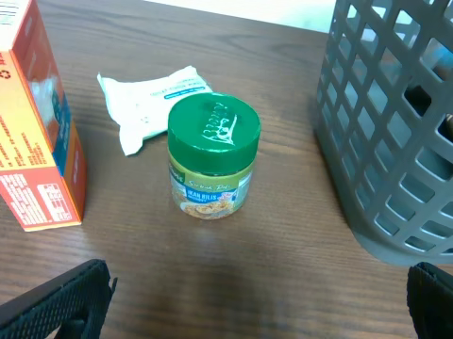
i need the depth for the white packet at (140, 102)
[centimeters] Approximately 28.8 cm
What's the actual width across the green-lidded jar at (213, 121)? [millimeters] Approximately 61 mm
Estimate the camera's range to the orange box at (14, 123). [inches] Approximately 6.3 in
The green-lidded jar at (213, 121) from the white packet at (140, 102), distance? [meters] Approximately 0.113 m
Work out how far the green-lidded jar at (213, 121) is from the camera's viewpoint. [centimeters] Approximately 21.5 cm
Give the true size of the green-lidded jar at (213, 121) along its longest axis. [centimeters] Approximately 9.9 cm
